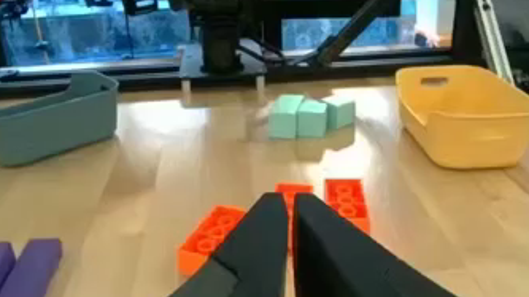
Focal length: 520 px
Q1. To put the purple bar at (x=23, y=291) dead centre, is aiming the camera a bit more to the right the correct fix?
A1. no

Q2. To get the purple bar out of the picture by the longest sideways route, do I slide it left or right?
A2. right

